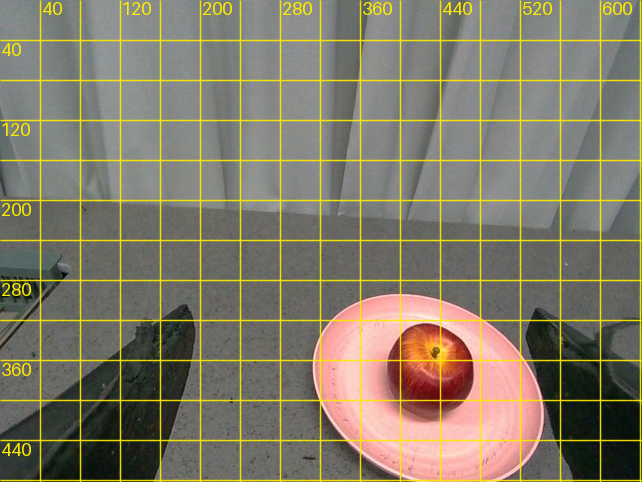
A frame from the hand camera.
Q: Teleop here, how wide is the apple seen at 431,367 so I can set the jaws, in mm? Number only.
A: 75
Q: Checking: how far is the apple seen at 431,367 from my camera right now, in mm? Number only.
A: 349
